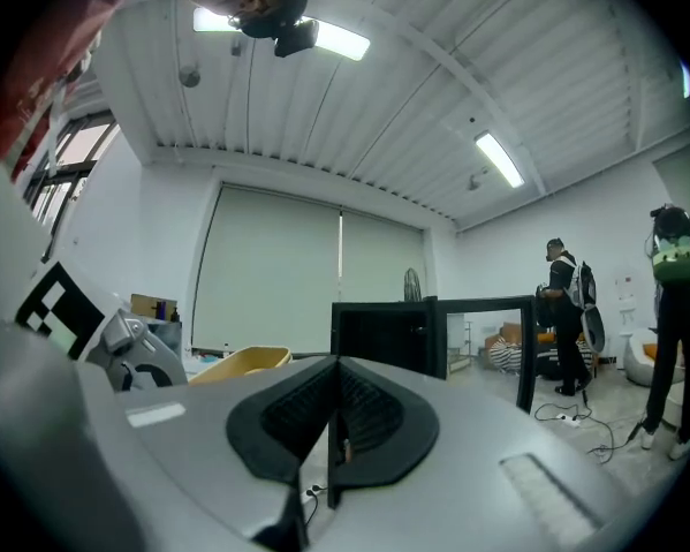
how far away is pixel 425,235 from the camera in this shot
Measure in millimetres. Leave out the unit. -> 3126
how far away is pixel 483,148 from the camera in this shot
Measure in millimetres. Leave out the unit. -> 1209
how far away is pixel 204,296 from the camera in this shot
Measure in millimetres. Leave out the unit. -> 1628
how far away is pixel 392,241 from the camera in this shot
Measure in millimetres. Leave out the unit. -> 2840
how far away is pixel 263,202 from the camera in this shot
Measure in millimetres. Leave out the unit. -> 2056
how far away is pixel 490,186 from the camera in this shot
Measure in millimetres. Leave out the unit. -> 2132
